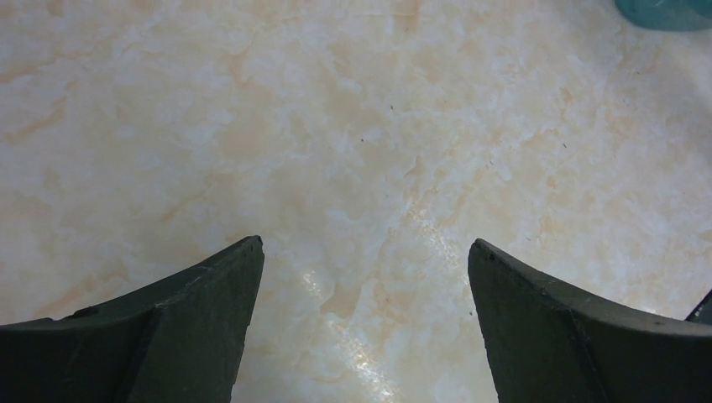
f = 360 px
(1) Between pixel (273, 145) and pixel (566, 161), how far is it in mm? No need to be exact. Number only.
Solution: 321
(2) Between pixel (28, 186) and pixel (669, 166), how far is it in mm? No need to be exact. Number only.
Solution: 663
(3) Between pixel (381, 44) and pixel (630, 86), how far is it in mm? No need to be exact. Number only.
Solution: 320
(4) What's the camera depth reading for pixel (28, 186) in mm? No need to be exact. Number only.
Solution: 296
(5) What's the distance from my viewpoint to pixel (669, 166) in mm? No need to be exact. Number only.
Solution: 435
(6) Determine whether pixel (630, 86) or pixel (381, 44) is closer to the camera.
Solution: pixel (381, 44)
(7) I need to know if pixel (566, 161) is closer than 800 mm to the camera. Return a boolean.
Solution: True
